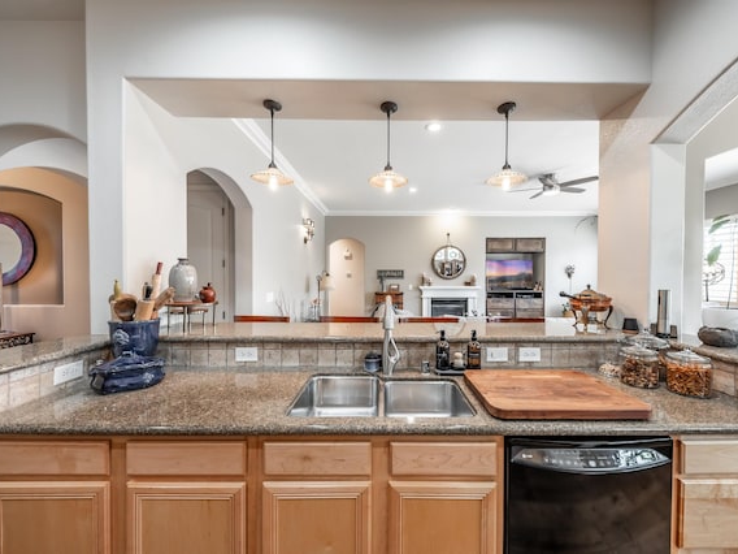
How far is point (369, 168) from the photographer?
456 cm

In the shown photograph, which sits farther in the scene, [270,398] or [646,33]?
[646,33]

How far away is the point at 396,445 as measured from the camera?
3.78 ft

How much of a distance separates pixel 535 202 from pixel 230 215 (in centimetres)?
564

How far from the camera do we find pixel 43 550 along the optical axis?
1208 millimetres

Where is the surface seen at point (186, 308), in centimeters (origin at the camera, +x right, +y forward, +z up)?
(-105, 199, -18)

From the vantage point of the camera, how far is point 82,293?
4071mm

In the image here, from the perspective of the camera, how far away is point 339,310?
8.74 metres

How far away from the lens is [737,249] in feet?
13.1

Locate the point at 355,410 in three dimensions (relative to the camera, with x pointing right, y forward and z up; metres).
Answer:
(-0.06, 1.68, -0.67)

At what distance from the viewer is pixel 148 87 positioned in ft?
6.35

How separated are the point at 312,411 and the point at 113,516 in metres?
0.77

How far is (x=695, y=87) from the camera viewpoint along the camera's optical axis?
147 cm

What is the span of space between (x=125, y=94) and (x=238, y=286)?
1.96m

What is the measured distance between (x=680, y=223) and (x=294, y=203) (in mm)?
4420

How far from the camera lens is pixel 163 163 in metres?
2.19

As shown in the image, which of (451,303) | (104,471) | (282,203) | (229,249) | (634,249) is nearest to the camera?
(104,471)

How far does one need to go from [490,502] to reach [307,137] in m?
3.47

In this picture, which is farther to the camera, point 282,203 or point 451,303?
point 451,303

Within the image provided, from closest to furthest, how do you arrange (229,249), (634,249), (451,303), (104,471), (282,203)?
(104,471), (634,249), (229,249), (282,203), (451,303)

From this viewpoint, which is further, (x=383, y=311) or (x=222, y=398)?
(x=383, y=311)

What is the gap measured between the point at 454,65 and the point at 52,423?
2.31m

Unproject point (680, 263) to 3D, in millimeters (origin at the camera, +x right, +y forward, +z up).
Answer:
(1762, 1781, 77)
